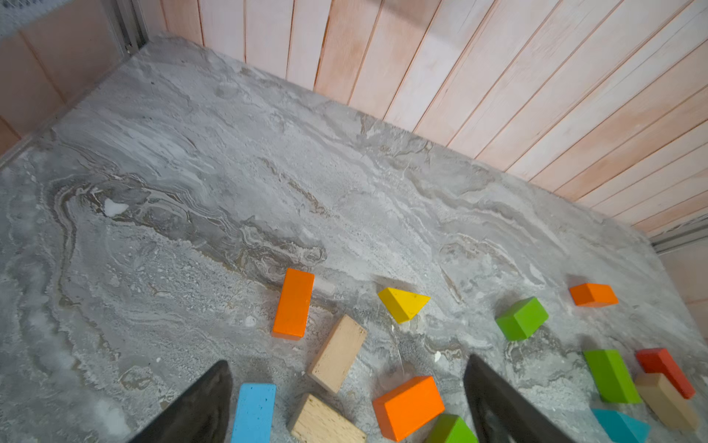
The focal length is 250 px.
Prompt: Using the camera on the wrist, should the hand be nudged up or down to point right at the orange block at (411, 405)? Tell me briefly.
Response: Down.

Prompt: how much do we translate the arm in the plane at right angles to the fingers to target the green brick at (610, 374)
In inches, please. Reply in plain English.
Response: 13.6 inches to the right and 8.7 inches down, then it's aligned.

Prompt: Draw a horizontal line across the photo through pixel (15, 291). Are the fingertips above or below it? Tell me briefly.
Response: The fingertips appear below pixel (15, 291) in the photo.

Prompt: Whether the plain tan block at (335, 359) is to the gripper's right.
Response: No

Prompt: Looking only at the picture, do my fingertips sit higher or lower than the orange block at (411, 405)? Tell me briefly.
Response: The fingertips are higher in the picture.

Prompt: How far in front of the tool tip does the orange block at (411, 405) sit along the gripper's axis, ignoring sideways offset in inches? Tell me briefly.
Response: 2.9 inches more.

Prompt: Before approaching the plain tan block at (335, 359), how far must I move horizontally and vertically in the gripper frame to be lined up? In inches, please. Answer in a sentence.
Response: It's 0.4 inches to the left and 4.6 inches down in the gripper's frame.

